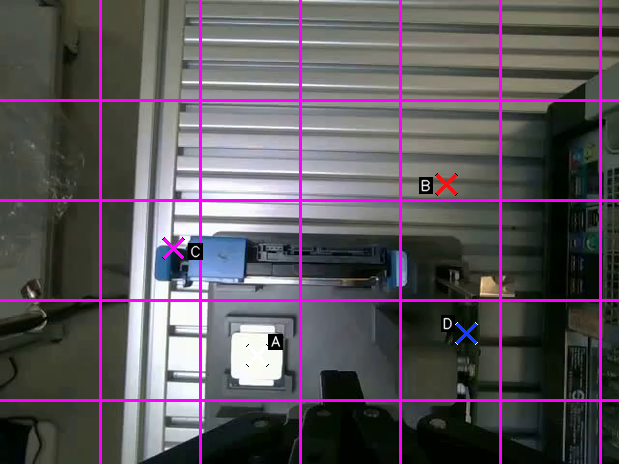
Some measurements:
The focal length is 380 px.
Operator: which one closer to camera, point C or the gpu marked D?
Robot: Point C
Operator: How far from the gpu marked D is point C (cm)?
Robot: 19.8 cm
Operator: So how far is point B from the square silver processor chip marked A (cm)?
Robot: 21.6 cm
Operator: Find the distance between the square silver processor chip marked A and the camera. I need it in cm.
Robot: 30.5 cm
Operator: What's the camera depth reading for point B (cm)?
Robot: 33.2 cm
